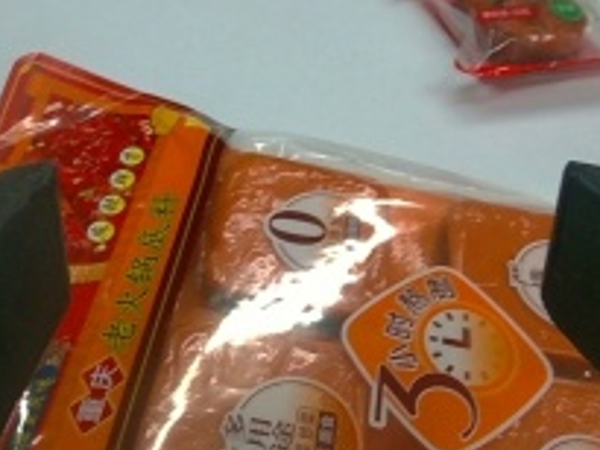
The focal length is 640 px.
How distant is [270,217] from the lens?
207mm

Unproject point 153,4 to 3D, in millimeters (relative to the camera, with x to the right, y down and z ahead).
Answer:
(-70, -105, 299)

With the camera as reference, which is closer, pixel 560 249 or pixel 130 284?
pixel 560 249

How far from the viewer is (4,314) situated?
78mm

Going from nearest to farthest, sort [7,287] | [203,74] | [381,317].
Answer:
[7,287] → [381,317] → [203,74]

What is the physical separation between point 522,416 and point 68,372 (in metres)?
0.126

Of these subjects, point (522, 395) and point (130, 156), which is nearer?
point (522, 395)

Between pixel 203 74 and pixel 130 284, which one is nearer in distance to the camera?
pixel 130 284

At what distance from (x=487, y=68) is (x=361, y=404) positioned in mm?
176

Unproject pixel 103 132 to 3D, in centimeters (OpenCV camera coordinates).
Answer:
(-7.3, -3.4, 23.4)

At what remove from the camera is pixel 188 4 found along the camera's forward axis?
0.993 feet

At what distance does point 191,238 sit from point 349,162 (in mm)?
71

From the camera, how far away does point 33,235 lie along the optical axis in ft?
0.280

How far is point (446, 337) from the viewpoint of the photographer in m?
0.188

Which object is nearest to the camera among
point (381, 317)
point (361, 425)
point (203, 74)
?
point (361, 425)

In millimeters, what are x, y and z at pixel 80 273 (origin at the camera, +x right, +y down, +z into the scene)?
(-69, 15, 196)

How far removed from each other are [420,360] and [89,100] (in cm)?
15.5

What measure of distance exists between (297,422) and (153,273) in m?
0.064

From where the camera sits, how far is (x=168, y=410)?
0.550 ft

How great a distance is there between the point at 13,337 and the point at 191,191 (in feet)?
0.451

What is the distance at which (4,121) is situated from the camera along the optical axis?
0.748 ft

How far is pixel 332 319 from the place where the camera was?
0.187 m

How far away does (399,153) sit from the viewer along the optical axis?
0.264 metres
